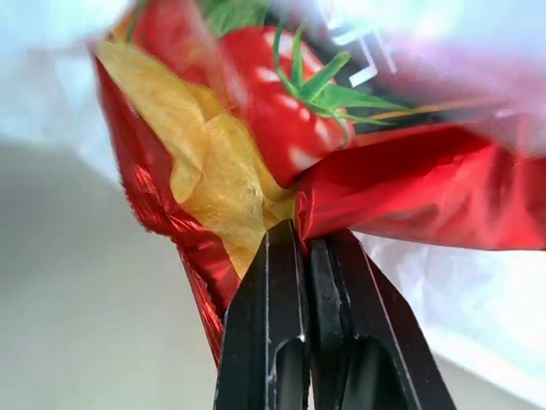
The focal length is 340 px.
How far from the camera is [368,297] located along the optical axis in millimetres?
63

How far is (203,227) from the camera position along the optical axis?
106 millimetres

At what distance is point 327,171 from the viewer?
8.4 cm

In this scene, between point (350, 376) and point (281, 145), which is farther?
point (281, 145)

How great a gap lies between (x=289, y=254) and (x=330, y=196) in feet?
0.054

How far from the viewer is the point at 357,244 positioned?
0.242 ft

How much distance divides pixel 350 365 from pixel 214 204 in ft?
0.188

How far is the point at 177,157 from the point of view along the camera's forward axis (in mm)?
101

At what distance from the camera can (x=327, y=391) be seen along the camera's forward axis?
0.065 metres

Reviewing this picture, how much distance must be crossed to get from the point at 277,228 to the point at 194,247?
0.034 m

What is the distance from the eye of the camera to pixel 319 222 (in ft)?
0.250

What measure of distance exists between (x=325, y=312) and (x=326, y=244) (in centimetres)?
1.8

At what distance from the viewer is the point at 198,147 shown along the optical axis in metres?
0.098

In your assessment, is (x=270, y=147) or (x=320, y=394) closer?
(x=320, y=394)

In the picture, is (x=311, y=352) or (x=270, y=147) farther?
(x=270, y=147)

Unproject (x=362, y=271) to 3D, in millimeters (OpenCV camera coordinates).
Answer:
(19, 13, 68)

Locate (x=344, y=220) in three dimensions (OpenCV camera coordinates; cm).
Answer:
(1.7, 0.4, 7.7)

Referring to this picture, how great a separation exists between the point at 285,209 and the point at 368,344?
0.044 metres

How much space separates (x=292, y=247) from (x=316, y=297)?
0.045 feet

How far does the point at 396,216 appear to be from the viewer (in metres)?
0.076

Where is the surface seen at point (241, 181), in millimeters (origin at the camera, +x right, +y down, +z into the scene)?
(-8, -7, 94)
